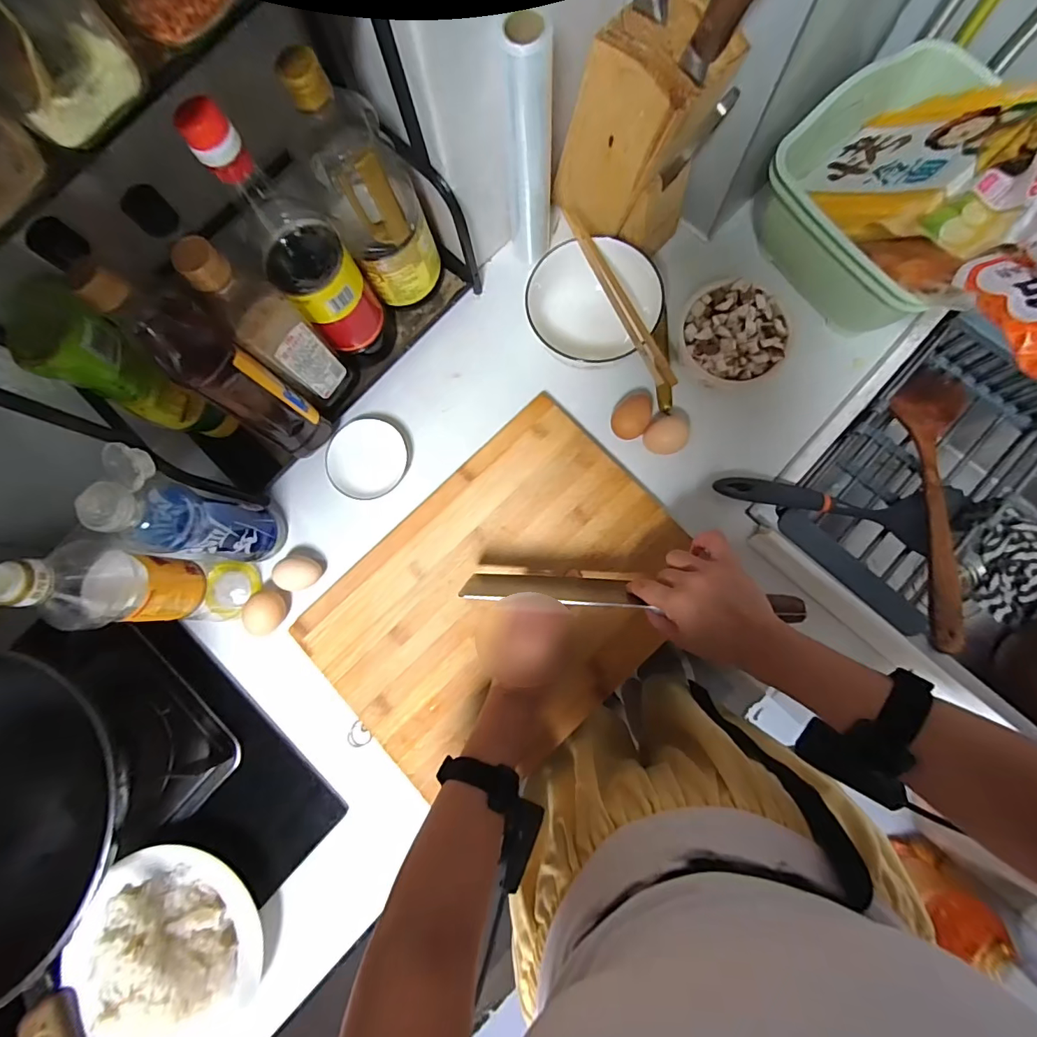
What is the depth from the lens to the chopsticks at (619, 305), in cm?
52.0
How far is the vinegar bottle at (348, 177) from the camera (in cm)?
46.6
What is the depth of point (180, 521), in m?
0.450
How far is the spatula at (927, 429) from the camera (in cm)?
57.3
